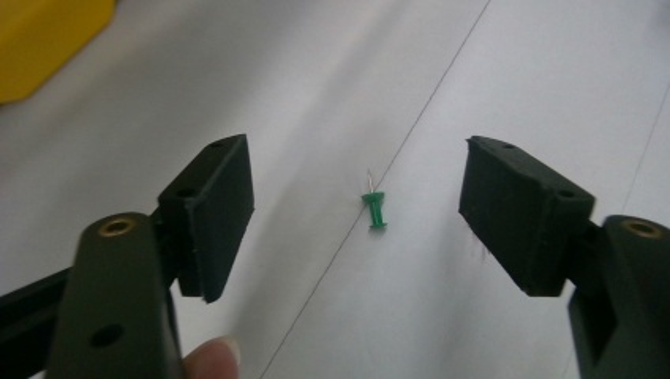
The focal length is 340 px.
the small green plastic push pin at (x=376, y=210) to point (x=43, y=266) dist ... 120 mm
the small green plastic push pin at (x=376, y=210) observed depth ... 131 mm
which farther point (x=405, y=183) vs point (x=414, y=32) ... point (x=414, y=32)
